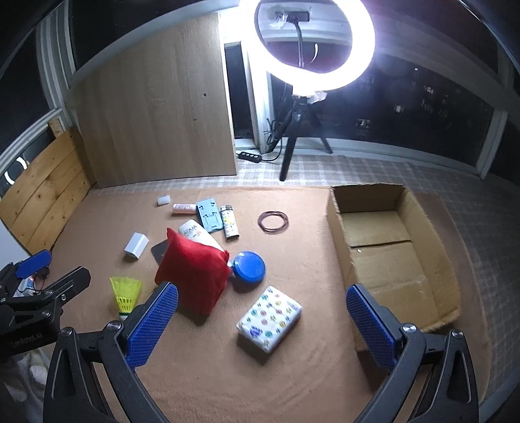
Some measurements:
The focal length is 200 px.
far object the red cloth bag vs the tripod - The tripod
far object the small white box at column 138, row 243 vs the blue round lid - The small white box
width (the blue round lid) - 2.0 inches
